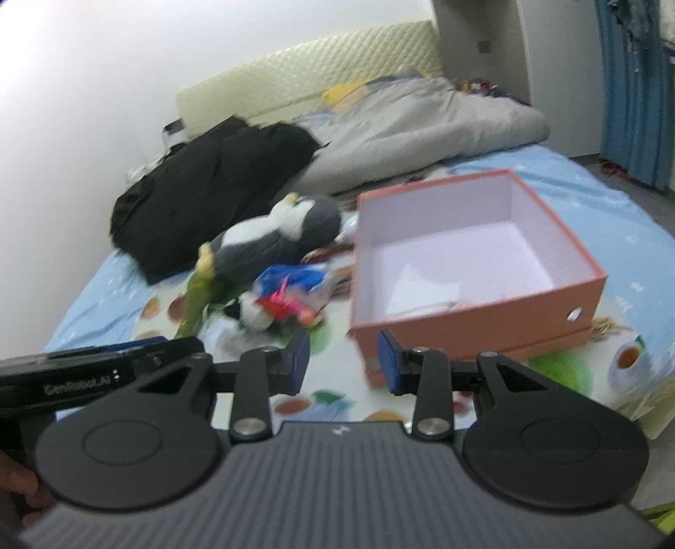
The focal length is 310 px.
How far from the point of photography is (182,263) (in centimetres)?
76.2

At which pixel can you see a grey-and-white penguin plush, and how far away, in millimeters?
(279, 241), 623 millimeters

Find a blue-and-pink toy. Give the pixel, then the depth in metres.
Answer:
(295, 287), 0.512 metres

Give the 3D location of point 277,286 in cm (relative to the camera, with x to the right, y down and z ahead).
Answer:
(-11.9, 4.5, 56.9)

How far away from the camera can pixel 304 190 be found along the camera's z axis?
2.620ft

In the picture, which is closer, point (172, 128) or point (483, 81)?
point (483, 81)

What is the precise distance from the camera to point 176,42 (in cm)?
158.1

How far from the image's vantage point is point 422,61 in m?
1.695

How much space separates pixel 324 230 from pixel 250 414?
0.591m

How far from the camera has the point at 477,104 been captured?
1034 millimetres

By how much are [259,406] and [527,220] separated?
1.855ft

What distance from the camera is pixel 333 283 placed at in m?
0.556

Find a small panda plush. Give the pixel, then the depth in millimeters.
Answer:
(253, 313), 470 millimeters

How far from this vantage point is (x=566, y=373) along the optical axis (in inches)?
12.11

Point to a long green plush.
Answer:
[194,304]

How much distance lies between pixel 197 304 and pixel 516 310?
557 mm

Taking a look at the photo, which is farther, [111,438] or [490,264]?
[490,264]

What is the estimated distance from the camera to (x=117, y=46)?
1472 mm

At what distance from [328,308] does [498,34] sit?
212.8 cm

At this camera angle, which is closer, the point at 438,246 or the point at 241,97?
the point at 438,246

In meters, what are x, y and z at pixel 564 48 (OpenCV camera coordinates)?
(1.400, -1.344, 1.240)
